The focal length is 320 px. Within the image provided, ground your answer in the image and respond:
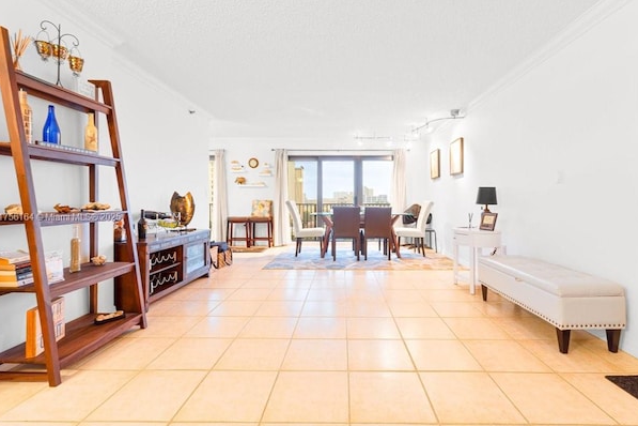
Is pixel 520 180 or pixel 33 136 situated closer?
pixel 33 136

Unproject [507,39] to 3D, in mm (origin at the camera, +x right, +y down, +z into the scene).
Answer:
(1663, -1531, 2834)

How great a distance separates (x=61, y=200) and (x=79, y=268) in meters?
0.56

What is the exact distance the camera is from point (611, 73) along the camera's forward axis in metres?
2.19

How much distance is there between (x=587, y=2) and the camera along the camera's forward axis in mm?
2276

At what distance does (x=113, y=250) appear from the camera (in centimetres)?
297

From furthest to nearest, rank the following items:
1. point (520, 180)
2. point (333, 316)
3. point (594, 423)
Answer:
point (520, 180)
point (333, 316)
point (594, 423)

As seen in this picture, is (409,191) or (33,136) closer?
(33,136)

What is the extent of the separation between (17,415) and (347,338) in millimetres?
1798

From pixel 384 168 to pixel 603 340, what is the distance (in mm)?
6065

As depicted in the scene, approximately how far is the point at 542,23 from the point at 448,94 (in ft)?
5.96

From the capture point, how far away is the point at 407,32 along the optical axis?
276 cm

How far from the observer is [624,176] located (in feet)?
6.77

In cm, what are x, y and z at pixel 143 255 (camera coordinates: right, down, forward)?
(-162, 39, 302)

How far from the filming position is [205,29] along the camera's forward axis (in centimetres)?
277

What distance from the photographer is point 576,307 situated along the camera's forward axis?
1.98 m

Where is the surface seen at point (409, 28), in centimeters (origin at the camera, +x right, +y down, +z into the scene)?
(76, -153, 270)

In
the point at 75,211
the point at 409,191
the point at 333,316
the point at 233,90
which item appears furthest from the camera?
the point at 409,191

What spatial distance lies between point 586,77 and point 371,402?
2.79 meters

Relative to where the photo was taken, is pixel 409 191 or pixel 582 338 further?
pixel 409 191

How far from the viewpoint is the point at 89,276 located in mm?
2134

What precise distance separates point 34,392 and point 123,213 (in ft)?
4.08

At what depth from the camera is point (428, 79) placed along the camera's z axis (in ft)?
12.6
